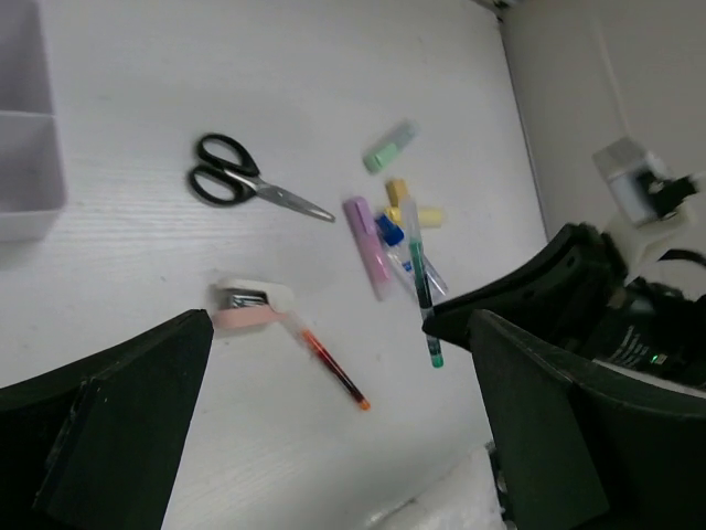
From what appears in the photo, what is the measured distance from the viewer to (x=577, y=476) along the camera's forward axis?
0.256 ft

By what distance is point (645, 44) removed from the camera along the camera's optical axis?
2.350 feet

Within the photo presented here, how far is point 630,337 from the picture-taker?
255 mm

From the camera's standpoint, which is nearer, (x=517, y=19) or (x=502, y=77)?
(x=502, y=77)

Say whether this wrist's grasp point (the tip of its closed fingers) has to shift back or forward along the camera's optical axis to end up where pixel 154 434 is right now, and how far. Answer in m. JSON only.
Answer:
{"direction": "back", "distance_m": 0.040}

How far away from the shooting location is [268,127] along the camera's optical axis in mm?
428

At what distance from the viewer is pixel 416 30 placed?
626 millimetres

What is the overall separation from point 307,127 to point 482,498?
1.627 ft

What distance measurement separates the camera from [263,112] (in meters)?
0.43

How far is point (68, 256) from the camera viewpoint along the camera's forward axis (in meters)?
0.30

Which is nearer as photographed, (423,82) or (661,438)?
(661,438)

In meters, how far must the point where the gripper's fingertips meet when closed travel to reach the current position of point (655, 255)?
0.20

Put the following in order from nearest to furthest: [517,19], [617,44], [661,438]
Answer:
[661,438], [617,44], [517,19]

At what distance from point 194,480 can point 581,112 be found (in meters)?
0.85

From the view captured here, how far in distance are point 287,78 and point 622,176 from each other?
346mm

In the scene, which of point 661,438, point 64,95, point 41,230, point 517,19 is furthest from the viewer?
point 517,19

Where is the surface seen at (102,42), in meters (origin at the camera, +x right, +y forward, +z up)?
(-0.200, 0.336, 0.180)

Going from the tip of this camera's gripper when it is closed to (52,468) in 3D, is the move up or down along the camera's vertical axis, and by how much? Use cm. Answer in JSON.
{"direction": "down", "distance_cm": 1.7}

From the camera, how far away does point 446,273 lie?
577mm

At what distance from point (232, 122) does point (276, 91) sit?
0.07 meters

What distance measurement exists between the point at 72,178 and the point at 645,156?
0.37 meters

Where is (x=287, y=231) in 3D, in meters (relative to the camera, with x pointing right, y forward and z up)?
(-0.067, 0.423, 0.039)

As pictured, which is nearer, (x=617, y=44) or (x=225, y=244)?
(x=225, y=244)

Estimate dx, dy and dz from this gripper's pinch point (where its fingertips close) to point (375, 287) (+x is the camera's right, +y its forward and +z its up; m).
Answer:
(0.028, 0.339, -0.002)

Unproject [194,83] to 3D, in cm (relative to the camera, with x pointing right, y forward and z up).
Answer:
(-14.4, 38.3, 16.8)

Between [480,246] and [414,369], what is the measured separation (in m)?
0.23

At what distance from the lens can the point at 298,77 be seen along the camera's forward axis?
463 mm
